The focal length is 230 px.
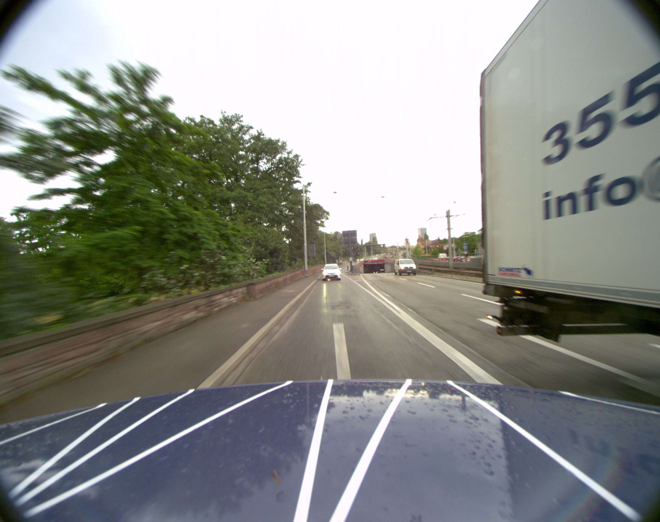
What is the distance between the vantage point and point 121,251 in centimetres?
783

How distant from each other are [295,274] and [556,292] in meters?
19.6

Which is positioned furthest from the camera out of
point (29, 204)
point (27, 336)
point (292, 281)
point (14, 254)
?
point (292, 281)

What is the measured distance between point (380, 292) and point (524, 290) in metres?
8.96

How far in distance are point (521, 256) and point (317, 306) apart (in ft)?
23.5

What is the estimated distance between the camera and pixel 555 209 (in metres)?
2.14

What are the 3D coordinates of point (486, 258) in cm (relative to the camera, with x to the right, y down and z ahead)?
(212, -6, 317)

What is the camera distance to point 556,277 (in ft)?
7.07

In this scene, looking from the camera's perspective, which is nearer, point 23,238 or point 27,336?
point 27,336

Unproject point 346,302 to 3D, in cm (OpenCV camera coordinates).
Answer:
(59, 155, 919)

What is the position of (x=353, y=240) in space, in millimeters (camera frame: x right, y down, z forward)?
(4649, -4799, 47955)

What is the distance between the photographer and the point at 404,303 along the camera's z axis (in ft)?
27.1

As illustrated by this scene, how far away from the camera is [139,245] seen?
916 cm

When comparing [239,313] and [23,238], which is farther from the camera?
[23,238]

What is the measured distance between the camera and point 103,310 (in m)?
6.09

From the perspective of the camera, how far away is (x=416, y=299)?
8.91 m

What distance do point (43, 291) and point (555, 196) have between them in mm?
8332

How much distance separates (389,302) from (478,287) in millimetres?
5359

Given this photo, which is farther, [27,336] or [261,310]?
[261,310]

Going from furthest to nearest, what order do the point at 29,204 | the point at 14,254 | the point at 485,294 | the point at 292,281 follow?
the point at 292,281 → the point at 29,204 → the point at 14,254 → the point at 485,294

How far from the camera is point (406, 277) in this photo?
1992cm

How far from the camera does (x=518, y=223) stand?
8.41ft

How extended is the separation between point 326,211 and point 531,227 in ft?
206
